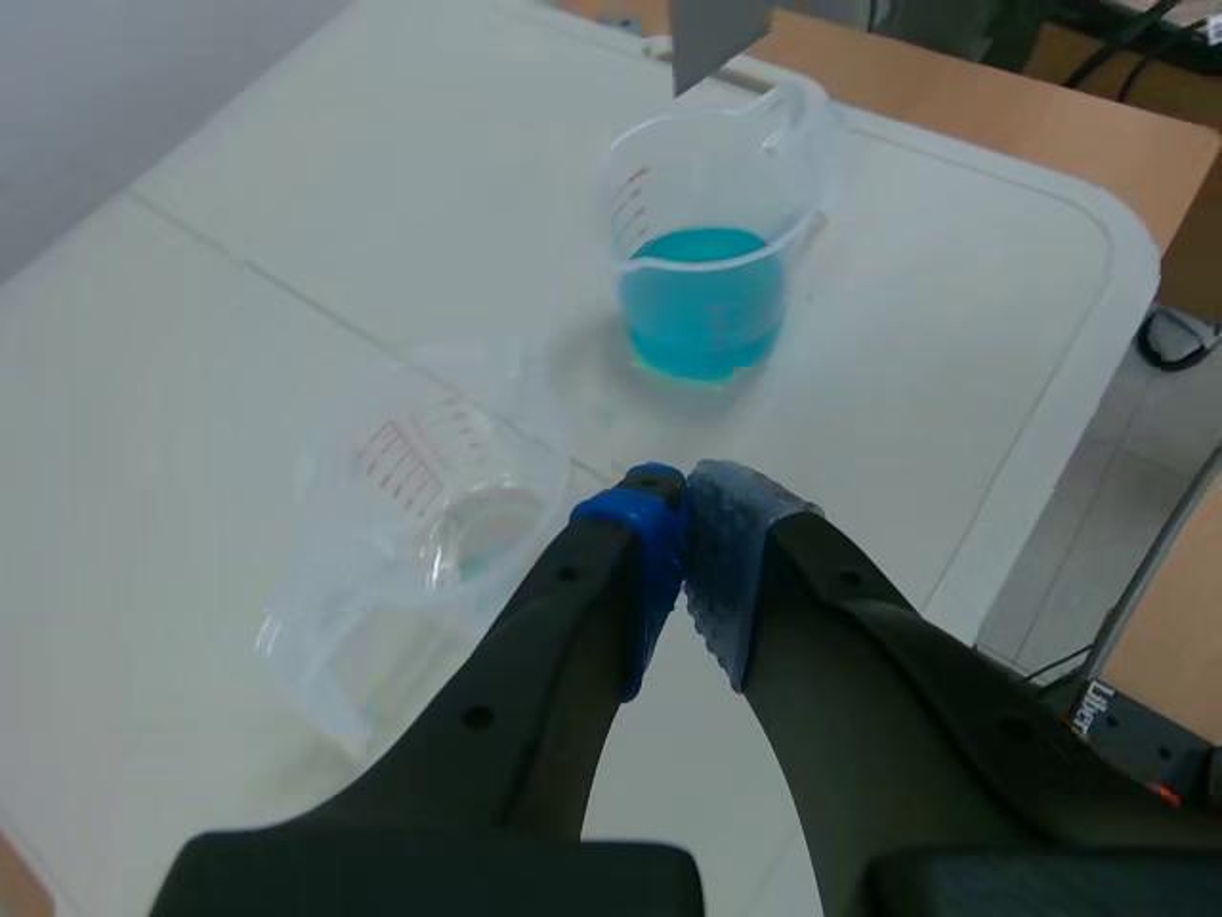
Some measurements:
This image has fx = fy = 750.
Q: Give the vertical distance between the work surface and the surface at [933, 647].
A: ~22.0 cm
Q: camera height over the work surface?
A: ~29.9 cm
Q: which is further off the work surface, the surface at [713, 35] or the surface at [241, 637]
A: the surface at [713, 35]
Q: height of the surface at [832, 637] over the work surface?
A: ~21.3 cm
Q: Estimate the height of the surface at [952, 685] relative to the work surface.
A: ~22.4 cm
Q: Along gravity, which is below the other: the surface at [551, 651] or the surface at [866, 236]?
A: the surface at [866, 236]
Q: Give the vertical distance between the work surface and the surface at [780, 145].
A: ~7.3 cm
